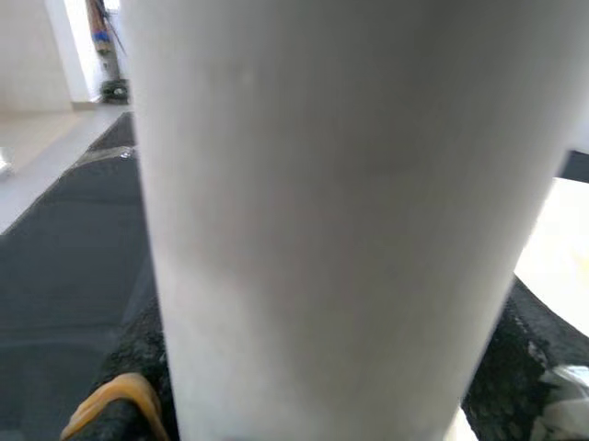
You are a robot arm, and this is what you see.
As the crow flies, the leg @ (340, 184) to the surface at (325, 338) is 2.4 cm.
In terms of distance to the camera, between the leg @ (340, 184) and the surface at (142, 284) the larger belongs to the surface at (142, 284).
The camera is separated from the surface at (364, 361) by 5.5 cm.
